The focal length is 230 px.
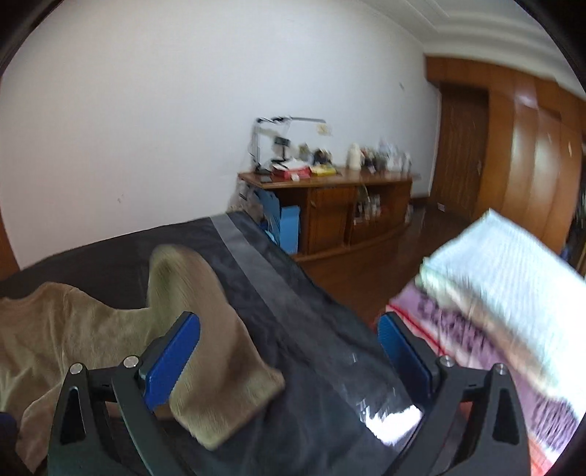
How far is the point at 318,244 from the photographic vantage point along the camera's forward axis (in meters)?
1.69

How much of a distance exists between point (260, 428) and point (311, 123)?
202.7 centimetres

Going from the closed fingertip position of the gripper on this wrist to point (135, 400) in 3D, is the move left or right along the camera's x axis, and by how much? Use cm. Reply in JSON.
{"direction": "left", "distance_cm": 4.7}

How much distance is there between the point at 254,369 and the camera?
202 millimetres

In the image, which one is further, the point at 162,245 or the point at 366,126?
the point at 366,126

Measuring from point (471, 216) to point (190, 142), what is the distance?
3.62 m

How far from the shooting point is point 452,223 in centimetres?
249.2

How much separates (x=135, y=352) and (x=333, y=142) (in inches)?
84.32

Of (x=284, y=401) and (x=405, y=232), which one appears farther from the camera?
(x=405, y=232)

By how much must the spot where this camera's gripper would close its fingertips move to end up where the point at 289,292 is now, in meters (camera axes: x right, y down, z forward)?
(0.000, 0.025, 0.186)

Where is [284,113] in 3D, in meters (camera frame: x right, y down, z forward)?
(-0.029, -1.081, 1.594)

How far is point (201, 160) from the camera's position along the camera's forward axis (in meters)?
1.47

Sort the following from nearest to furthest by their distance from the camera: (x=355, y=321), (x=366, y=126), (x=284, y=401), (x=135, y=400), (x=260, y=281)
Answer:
1. (x=135, y=400)
2. (x=284, y=401)
3. (x=355, y=321)
4. (x=260, y=281)
5. (x=366, y=126)

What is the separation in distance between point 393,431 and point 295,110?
6.458 ft

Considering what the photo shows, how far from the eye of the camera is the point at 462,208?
2659 millimetres

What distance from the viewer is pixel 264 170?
1.65m

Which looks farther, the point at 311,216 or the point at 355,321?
the point at 311,216

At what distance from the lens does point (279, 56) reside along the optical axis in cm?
132.3

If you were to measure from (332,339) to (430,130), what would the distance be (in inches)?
142.67

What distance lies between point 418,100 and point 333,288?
2804 millimetres

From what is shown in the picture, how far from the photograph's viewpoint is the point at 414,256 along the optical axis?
1766 mm

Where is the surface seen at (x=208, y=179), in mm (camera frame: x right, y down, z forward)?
(-585, -512, 1554)

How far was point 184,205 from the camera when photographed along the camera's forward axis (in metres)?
1.54

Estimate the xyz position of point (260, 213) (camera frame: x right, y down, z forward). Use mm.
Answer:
(-203, -257, 1648)

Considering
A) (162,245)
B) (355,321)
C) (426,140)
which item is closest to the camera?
(355,321)

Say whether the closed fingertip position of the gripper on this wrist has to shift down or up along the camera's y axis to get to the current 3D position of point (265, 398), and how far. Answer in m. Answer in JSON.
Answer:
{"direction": "down", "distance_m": 0.104}

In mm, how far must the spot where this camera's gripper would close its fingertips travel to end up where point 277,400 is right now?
116
